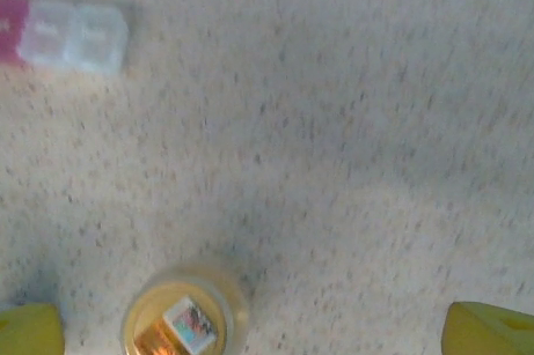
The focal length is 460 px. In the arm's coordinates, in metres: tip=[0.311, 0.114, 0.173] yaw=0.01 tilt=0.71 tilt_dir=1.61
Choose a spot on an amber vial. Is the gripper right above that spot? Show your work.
Amber vial: at (185, 326)
Going straight down, the gripper lands at: (258, 294)
Offset right in the picture ≈ -0.025 m
Offset up in the picture ≈ -0.008 m
Picture right, in the arm's axes = (cos(yaw), sin(yaw)) = (cos(0.01), sin(0.01)) = (1.000, 0.010)
Picture up, in the arm's axes = (-sin(yaw), cos(yaw)) = (-0.010, 1.000)
Move = offset right × picture right + offset up × picture up = -0.025 × (1.000, 0.010) + (-0.008) × (-0.010, 1.000) = (-0.025, -0.008) m
Target = tip + move = (0.311, 0.114) + (-0.025, -0.008) = (0.286, 0.106) m
Distance to move = √((-0.025)² + (-0.008)²) = 0.026 m
Lined up (within 0.02 m)? 0.026 ≥ 0.02, so no
